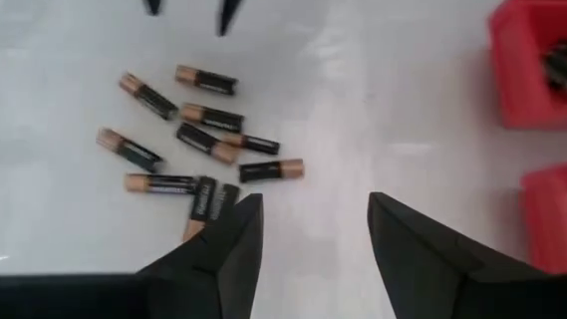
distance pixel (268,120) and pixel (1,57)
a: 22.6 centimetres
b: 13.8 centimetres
a
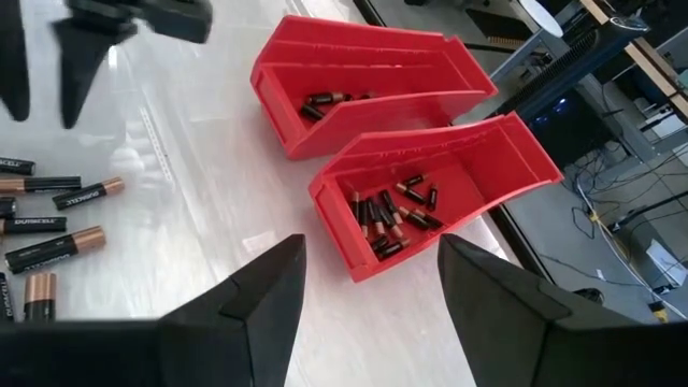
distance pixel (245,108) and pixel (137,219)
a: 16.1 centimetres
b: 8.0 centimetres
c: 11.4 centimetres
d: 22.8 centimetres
a
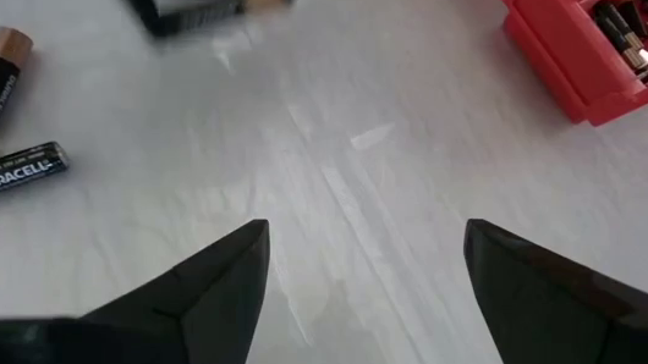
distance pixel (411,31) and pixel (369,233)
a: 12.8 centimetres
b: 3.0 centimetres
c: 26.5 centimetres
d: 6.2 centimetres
a
